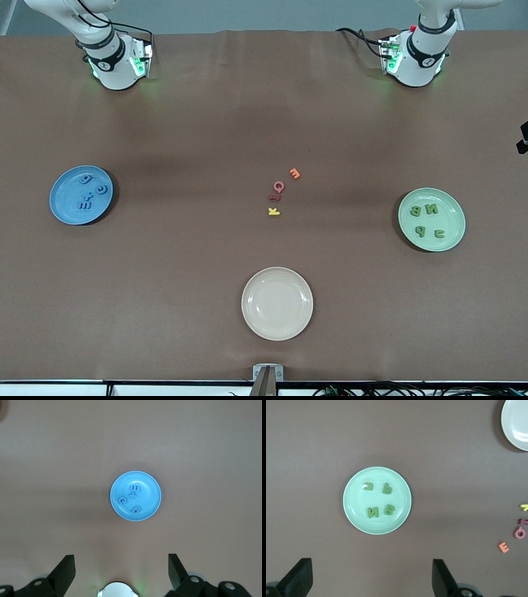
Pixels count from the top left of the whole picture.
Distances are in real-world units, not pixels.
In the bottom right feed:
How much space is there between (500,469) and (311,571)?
2.118 ft

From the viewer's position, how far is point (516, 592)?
70.6cm

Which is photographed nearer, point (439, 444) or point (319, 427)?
point (319, 427)

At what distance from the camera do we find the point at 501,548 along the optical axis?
67.6 cm

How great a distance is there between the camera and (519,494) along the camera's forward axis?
0.667 m

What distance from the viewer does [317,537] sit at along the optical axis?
61.4 centimetres

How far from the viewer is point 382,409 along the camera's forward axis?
0.591 meters

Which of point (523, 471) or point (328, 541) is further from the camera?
point (523, 471)

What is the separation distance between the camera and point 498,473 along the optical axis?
651 millimetres

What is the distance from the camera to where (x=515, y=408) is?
2.057ft

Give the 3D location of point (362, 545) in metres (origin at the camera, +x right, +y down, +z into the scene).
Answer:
(-0.108, 0.146, 0.631)

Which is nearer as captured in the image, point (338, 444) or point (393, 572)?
point (338, 444)

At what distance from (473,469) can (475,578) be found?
0.354m

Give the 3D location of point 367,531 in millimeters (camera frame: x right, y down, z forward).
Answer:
(-89, 99, 607)

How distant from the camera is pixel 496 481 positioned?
0.653 meters

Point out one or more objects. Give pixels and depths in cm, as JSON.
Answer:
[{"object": "green plate", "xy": [353, 517], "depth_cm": 60.4}]

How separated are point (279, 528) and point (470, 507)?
59.1 cm

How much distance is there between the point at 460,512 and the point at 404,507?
18.1 cm
